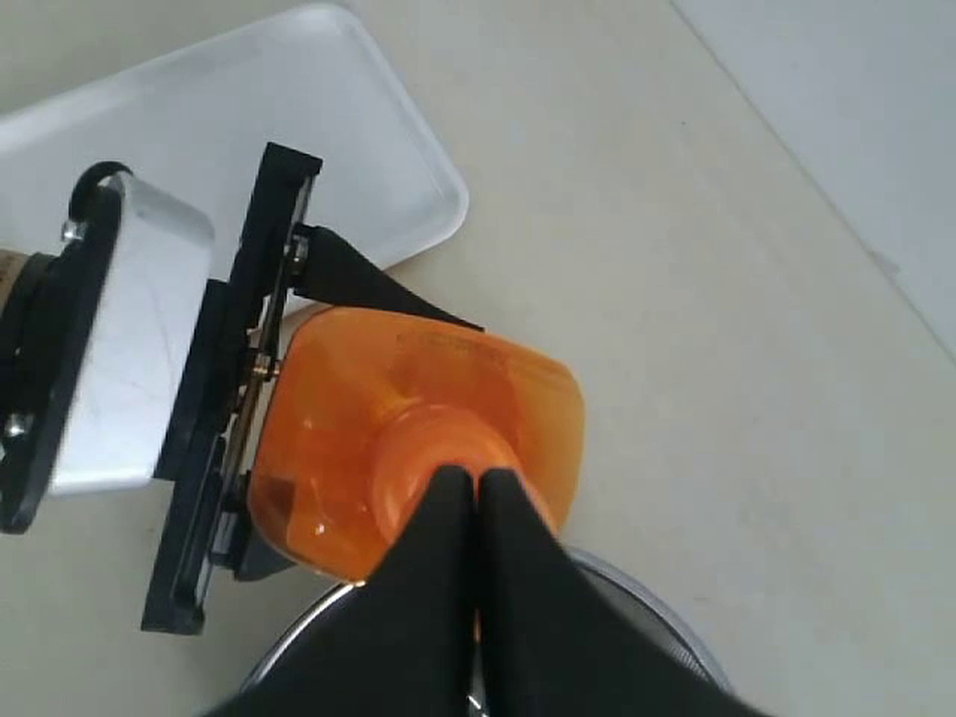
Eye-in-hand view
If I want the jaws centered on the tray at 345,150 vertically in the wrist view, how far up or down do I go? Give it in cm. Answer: 1.9 cm up relative to the gripper axis.
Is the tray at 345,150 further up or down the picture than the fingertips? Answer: In the picture, the tray at 345,150 appears further up.
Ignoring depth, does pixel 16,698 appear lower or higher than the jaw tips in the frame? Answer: In the frame, pixel 16,698 appears lower than the jaw tips.
